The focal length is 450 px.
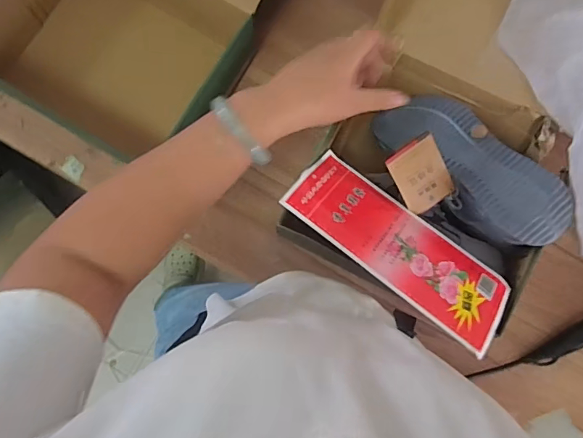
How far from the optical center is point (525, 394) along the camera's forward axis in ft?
2.29

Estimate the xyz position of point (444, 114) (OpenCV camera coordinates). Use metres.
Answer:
(0.215, -0.147, 0.639)

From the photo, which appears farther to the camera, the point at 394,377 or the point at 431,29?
the point at 431,29

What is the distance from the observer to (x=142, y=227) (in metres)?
0.36

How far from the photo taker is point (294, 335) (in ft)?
0.96

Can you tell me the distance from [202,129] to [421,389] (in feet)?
0.81

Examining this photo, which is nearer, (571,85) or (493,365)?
(571,85)

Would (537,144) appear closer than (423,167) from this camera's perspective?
No

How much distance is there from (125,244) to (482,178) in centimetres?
45.9

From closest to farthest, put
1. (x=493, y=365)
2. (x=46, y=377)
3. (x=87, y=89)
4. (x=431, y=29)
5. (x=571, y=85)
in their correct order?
(x=46, y=377)
(x=571, y=85)
(x=431, y=29)
(x=493, y=365)
(x=87, y=89)

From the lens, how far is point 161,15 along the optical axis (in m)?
0.74

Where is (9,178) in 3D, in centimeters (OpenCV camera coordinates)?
(-75.5, -10.8, 121.5)

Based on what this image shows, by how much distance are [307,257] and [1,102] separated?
1.783 feet

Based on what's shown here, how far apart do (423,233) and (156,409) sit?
44.0 centimetres

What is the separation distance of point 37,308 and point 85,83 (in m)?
0.59

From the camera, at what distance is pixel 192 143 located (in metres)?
0.37

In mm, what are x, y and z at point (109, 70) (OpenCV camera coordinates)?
(-304, -247, 758)

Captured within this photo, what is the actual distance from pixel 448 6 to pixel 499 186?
25.8 cm

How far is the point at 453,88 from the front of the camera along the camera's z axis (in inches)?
26.55

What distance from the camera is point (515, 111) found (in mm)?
640

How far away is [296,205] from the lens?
558mm

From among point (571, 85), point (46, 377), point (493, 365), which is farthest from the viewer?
point (493, 365)

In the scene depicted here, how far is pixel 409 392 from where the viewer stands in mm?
261
